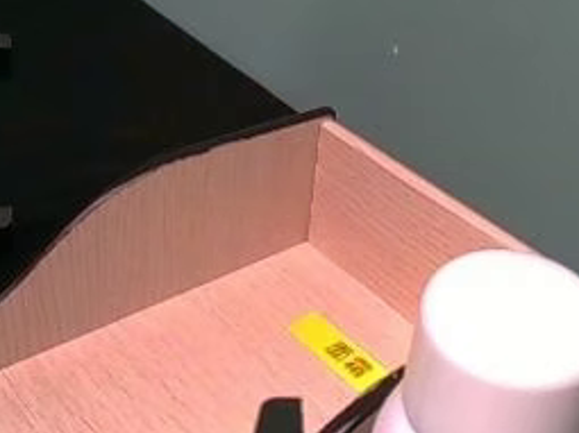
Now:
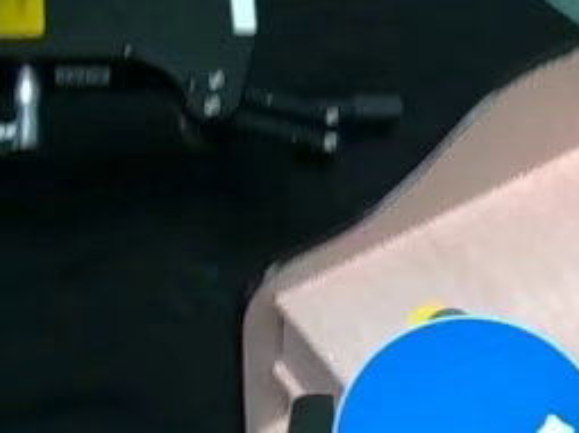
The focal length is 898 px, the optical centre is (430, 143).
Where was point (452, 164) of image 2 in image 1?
[61, 280]
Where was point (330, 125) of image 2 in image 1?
out of view
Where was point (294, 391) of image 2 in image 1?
out of view
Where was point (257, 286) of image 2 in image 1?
out of view
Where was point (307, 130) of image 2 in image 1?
out of view
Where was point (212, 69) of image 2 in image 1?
out of view
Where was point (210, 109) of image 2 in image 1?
out of view
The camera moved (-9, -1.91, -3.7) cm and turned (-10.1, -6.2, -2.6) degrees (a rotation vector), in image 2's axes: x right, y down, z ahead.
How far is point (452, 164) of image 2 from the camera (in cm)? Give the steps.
Same point in image 1: (61, 280)
Lens distortion: small
With the camera's turn undone = (61, 280) rotated by (10.1, 6.2, 2.6) degrees = (171, 105)
Shift in x = 171 − 452 = -281 px
Pixels from centre = 171 − 430 = -259 px
Depth = (focal length × move right − pixels from centre × move ahead) ÷ shift = (898 × (-9) − (-259) × (-3.7)) ÷ (-281) = (-8082 − 958.3) ÷ (-281) = -9040.3 ÷ (-281) = 32.2 cm
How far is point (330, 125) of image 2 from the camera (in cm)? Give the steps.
Same point in image 1: out of view, so can't triangulate
Depth ≈ 31.6 cm
